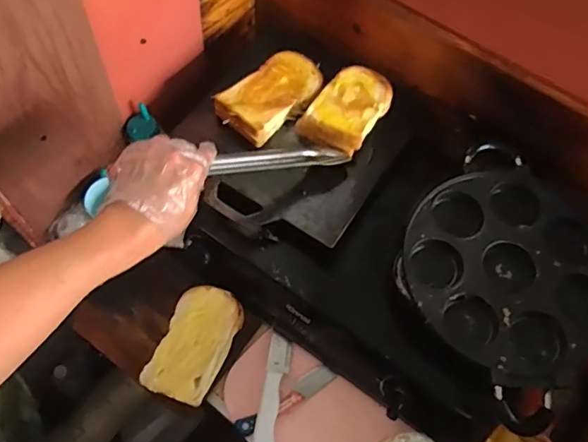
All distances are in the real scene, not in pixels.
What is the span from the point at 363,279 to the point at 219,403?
275mm

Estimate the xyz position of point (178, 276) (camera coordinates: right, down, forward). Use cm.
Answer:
(-17.1, 8.2, 75.1)

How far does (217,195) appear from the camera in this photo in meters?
0.714

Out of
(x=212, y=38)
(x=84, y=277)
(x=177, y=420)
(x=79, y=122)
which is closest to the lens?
(x=84, y=277)

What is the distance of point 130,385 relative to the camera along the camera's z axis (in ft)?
3.890

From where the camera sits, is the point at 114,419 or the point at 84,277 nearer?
the point at 84,277

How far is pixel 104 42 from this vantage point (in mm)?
666

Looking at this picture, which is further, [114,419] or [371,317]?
[114,419]

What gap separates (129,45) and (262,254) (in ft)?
1.138

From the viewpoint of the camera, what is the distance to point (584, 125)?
69.5 cm

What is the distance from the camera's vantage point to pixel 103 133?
0.756 m

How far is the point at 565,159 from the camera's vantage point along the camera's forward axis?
0.710 meters

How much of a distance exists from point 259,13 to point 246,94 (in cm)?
26.3

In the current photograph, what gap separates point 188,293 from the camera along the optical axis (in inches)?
29.20

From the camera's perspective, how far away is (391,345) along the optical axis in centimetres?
74.3

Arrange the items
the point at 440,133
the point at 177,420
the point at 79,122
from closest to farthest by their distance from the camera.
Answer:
the point at 79,122 → the point at 440,133 → the point at 177,420

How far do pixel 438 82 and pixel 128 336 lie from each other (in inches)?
23.48

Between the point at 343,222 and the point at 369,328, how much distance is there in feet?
0.559

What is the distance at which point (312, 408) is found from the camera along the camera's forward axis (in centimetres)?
72.2

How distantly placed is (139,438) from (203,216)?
647 millimetres

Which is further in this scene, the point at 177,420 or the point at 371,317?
the point at 177,420

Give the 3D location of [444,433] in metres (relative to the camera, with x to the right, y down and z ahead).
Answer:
(0.208, 0.294, 0.700)

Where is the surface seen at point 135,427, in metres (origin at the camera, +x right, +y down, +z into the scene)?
(-0.379, 0.495, 1.206)
